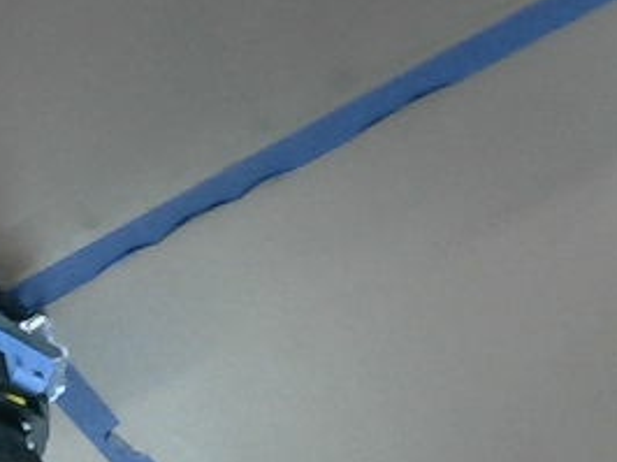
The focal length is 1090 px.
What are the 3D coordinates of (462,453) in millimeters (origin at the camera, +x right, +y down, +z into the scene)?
(47, 69, 339)

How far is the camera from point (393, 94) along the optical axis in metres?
0.24

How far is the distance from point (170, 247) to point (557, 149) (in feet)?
0.31

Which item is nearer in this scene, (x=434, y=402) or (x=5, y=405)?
(x=5, y=405)

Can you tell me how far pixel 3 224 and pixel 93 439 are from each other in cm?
7.7

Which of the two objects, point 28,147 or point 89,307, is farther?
point 89,307

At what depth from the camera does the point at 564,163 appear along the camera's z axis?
0.27 m

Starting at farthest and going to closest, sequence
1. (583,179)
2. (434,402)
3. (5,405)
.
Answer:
(434,402) > (583,179) > (5,405)

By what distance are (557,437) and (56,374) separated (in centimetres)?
17.8

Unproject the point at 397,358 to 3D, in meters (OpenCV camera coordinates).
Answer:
(0.024, 0.035, 0.299)

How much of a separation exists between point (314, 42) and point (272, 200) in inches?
1.55

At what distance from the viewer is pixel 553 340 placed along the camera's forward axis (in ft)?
1.04

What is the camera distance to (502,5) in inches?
9.31

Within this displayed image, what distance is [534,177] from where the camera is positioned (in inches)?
10.72

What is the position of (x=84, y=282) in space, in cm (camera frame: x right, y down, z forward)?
(-5.1, 1.1, 24.4)

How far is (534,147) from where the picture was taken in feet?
0.87

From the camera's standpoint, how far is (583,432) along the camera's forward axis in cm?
35.3

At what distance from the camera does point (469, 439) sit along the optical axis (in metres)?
0.33

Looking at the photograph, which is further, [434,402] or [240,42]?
[434,402]

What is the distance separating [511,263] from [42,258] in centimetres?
12.3

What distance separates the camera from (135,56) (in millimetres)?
213

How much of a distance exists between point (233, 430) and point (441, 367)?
0.200 ft

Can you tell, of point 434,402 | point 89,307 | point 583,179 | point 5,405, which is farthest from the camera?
point 434,402
